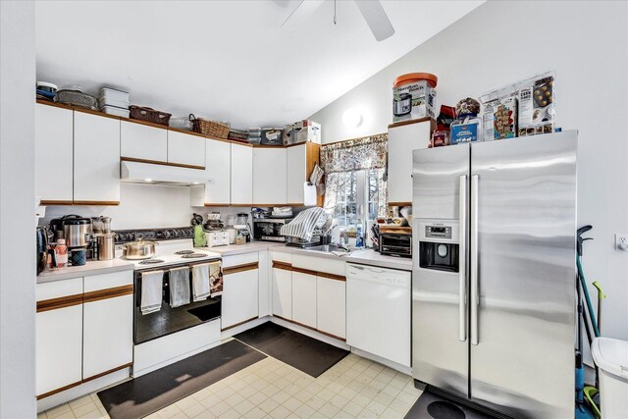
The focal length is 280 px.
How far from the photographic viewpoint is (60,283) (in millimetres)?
1949

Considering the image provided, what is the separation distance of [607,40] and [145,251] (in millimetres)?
4054

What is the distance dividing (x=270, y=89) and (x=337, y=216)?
5.48ft

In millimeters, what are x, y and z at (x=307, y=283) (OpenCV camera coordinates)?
(-67, 774, 2979)

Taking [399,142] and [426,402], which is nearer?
[426,402]

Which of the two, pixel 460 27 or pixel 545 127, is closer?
pixel 545 127

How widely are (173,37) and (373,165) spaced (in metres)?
2.18

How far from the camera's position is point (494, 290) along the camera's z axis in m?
1.87

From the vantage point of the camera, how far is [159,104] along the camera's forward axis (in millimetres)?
2943

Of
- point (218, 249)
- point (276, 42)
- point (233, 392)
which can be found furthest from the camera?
point (218, 249)

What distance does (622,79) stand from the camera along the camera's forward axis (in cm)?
195

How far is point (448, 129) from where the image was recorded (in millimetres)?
2273

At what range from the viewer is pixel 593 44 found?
2061mm

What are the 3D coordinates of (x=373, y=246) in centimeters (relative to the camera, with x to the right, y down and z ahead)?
(63, 40, 300)

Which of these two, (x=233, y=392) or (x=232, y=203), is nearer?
(x=233, y=392)

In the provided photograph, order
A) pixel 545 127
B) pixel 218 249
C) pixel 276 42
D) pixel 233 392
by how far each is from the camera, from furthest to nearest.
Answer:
1. pixel 218 249
2. pixel 276 42
3. pixel 233 392
4. pixel 545 127

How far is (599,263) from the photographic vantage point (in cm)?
206

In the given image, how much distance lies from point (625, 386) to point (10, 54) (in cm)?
260

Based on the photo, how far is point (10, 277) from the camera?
412 mm

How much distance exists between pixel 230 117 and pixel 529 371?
363 centimetres

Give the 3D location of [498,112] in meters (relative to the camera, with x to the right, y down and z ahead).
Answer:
(1.28, -0.67, 1.96)

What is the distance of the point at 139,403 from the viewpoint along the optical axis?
6.62 ft

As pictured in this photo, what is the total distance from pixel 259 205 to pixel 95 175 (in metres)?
1.74
